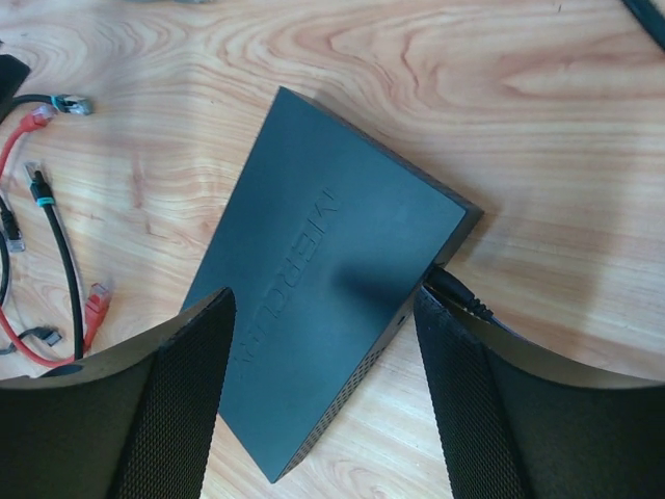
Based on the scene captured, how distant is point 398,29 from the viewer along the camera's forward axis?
6.68 inches

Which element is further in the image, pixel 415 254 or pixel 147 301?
pixel 147 301

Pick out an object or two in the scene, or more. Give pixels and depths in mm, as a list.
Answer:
- switch (333,239): 166 mm
- dark plug (454,289): 148 mm

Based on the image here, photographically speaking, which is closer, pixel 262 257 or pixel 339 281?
pixel 339 281

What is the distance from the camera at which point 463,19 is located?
0.508 feet

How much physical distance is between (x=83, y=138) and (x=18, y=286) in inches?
7.80

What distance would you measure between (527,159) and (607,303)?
5.6 centimetres

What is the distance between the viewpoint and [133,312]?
11.56 inches

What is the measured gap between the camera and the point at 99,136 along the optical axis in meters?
0.306

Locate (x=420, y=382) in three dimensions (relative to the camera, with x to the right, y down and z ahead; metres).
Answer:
(0.040, 0.058, 0.173)

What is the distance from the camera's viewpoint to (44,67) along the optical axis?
34.8cm

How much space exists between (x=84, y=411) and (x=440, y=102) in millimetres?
155

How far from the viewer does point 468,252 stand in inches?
6.25

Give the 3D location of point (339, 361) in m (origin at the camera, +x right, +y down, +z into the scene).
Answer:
(0.005, 0.047, 0.168)

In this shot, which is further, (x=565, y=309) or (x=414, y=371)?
(x=414, y=371)

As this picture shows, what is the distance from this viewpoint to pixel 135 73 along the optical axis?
10.85 inches

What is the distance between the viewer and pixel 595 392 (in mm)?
53

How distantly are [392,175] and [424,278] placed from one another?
40 mm
